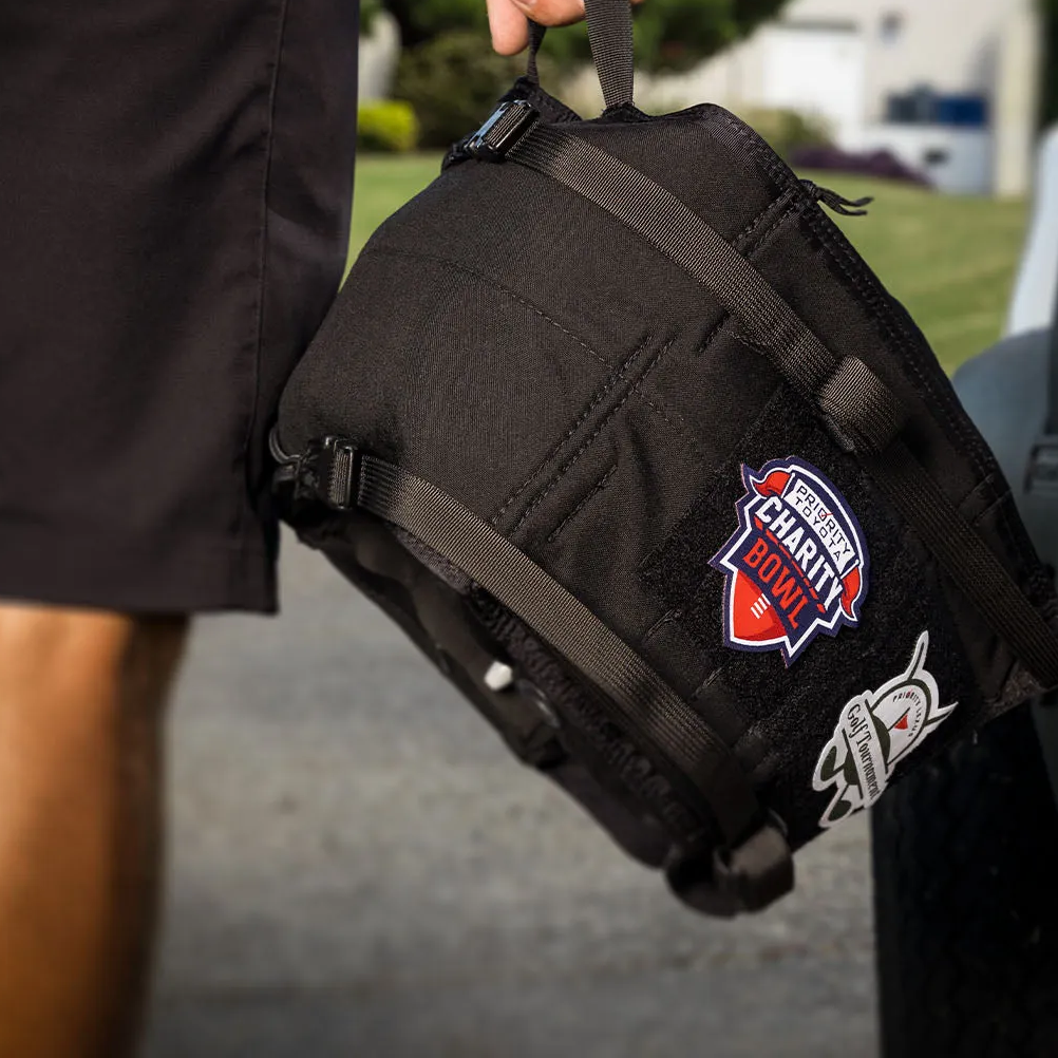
Looking at this photo, what's the depth of the carry handle loop at (601, 20)?
Answer: 119.3 cm
What's the black bag at (661, 477)'s width?
Answer: 32.2 cm
